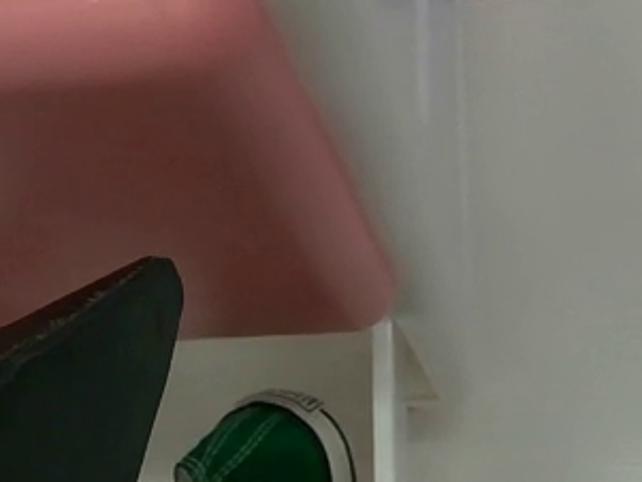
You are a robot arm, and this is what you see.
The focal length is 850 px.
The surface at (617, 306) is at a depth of fifty-six centimetres.
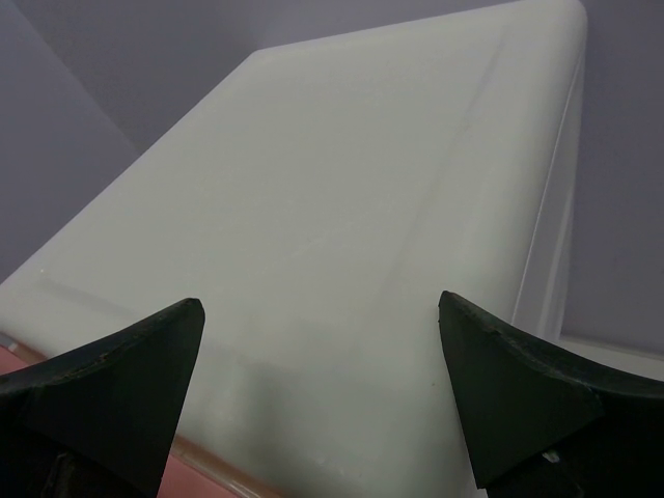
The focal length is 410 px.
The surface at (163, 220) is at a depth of twenty-seven centimetres.
